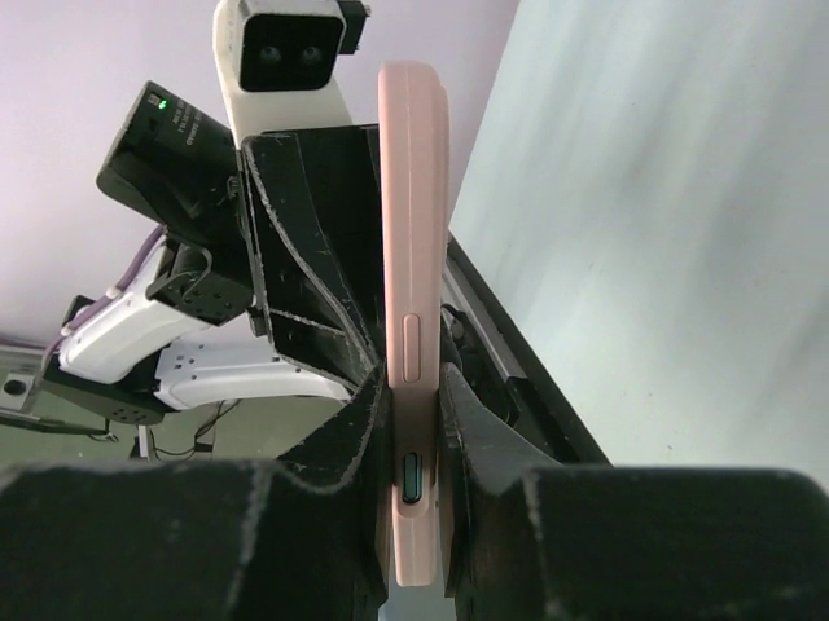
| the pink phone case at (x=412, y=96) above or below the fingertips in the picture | Above. |
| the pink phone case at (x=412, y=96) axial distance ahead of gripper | 0.008 metres. |
